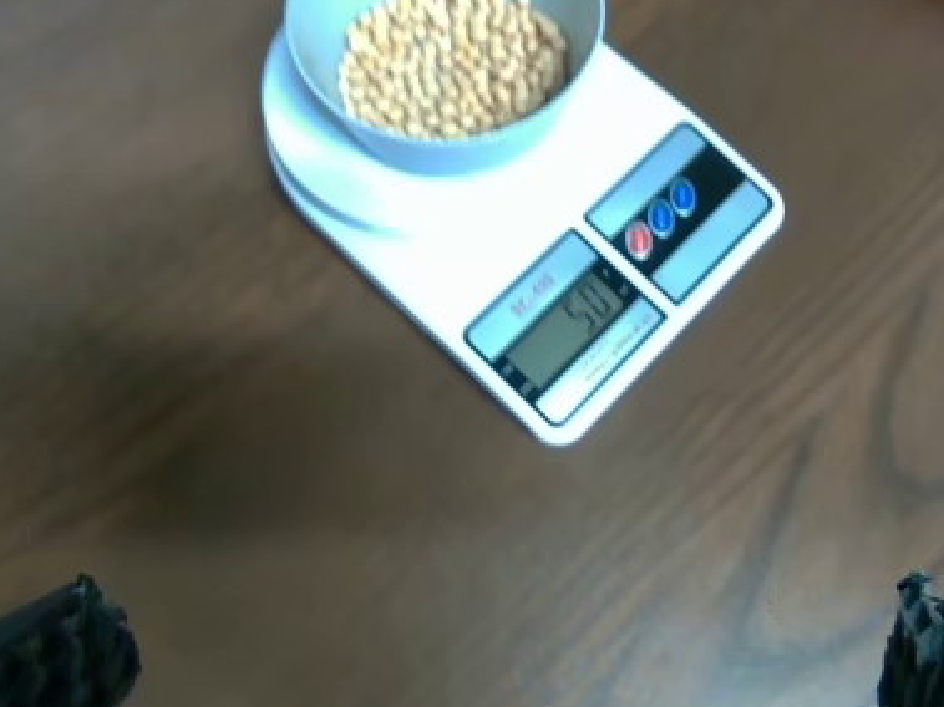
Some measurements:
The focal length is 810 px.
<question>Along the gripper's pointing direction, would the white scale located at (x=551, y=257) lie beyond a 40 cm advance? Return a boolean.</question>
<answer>false</answer>
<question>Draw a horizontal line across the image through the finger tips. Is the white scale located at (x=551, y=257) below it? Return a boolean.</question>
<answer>false</answer>
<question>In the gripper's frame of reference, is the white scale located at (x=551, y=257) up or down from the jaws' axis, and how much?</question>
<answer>4.0 cm down</answer>
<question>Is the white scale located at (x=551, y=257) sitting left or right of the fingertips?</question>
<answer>right</answer>
